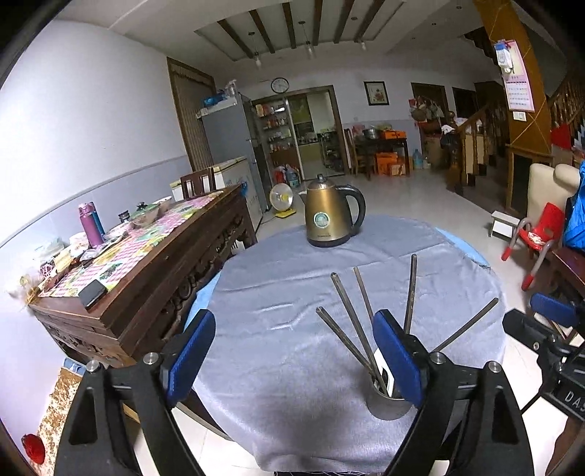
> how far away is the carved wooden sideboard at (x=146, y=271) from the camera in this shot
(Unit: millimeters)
About 419 millimeters.
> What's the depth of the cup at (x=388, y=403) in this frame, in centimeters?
About 20.2 centimeters.
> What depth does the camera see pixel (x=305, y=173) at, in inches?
About 181.3 inches.
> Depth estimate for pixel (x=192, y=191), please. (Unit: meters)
About 1.509 meters.
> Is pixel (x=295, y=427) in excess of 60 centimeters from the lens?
Nope.
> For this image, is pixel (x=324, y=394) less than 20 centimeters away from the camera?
Nope.
